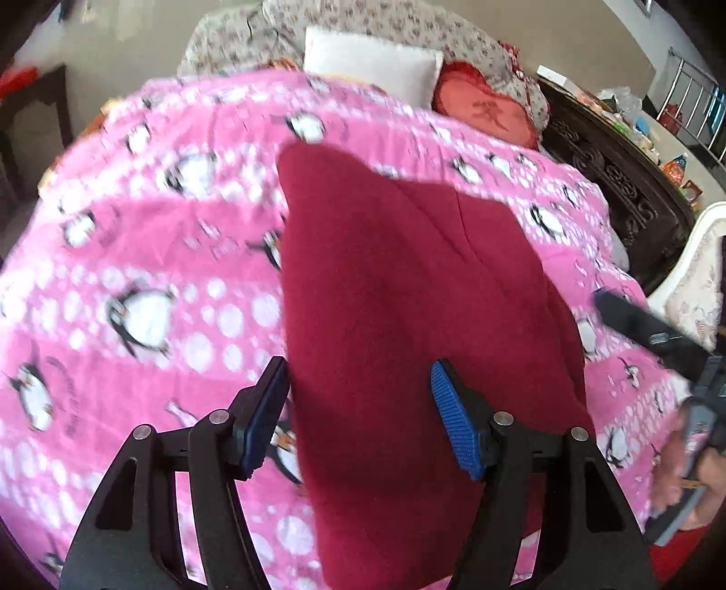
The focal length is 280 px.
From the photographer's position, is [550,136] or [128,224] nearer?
[128,224]

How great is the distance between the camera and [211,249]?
18.5 cm

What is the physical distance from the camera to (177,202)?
19.3 centimetres

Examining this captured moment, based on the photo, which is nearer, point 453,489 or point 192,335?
point 453,489

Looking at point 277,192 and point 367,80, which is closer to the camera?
point 277,192

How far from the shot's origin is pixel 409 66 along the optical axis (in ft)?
1.90

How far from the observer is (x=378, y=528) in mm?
84

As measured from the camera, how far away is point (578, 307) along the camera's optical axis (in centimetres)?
23.6

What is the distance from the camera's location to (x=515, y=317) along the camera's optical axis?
13.3cm

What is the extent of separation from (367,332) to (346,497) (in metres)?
0.07

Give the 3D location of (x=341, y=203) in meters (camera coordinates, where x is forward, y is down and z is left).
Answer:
(0.148, -0.051, 0.010)

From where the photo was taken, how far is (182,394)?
5.26 inches

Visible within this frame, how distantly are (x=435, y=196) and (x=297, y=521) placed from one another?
0.727 feet

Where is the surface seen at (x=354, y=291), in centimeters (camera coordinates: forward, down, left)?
(12.5, -0.2, 0.2)

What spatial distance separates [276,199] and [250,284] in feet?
0.27

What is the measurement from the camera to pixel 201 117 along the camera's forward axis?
208 millimetres

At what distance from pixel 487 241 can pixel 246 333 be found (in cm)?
16.5

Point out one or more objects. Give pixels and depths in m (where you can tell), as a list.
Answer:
- white pillow (372,61): 0.556 m
- red heart cushion (481,109): 0.662 m
- dark carved cabinet (622,182)
- dark red garment (399,291): 0.134 m
- pink penguin blanket (150,254): 0.163 m
